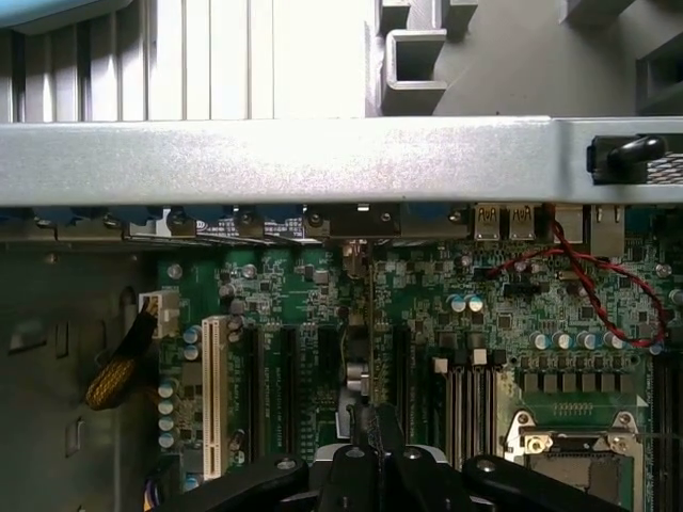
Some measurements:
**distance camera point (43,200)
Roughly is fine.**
3 inches

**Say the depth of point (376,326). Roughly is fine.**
9 inches

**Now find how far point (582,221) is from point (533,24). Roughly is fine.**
5 inches

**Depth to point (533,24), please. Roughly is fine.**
10 inches

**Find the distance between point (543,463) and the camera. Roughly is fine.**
9 inches

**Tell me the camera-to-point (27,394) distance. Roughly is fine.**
6 inches

